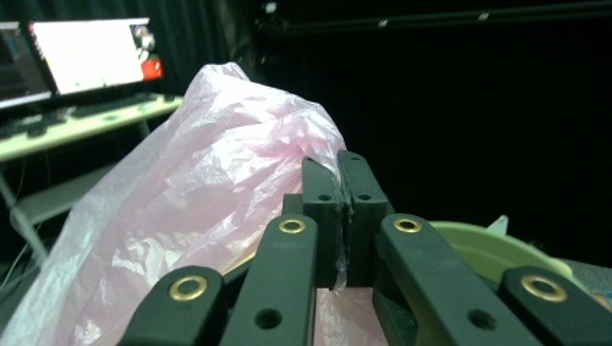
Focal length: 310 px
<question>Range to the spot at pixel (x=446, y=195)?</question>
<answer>It's roughly 134.5 centimeters from the lens.</answer>
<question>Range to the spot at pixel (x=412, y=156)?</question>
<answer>It's roughly 136.8 centimeters from the lens.</answer>
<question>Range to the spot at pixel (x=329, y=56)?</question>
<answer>It's roughly 141.0 centimeters from the lens.</answer>
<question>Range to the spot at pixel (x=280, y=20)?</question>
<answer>It's roughly 147.9 centimeters from the lens.</answer>
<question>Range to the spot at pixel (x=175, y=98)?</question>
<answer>It's roughly 191.7 centimeters from the lens.</answer>
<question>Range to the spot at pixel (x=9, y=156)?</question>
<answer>It's roughly 122.2 centimeters from the lens.</answer>
